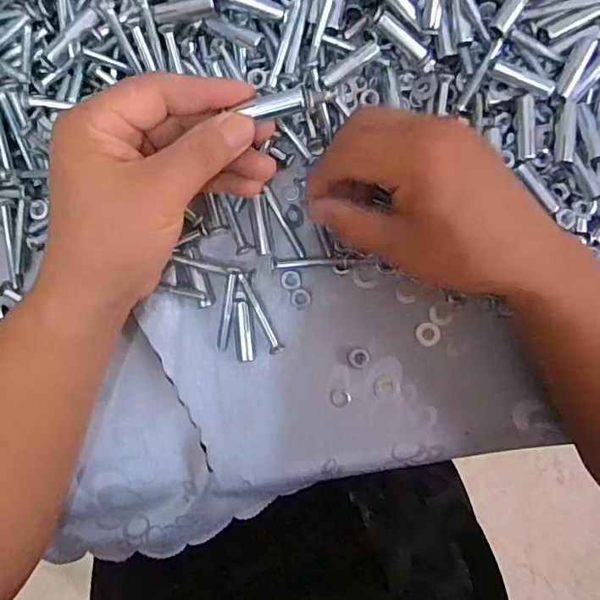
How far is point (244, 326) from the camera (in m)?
0.333
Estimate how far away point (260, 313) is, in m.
0.330
